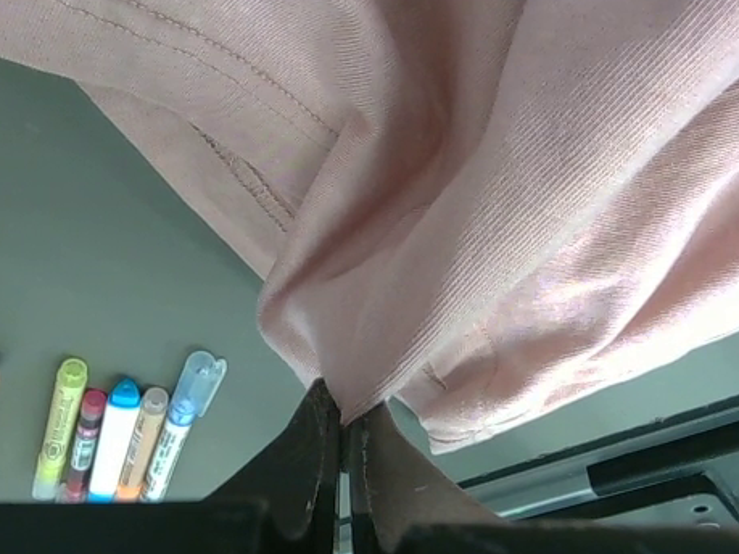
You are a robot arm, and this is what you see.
depth of point column 280, row 210
I need it in millimetres. A rough figure will do. Just the number.
175
which is deeper point column 461, row 422 or point column 266, row 380
point column 266, row 380
is point column 557, row 487 behind point column 377, row 411 depth-wise
Yes
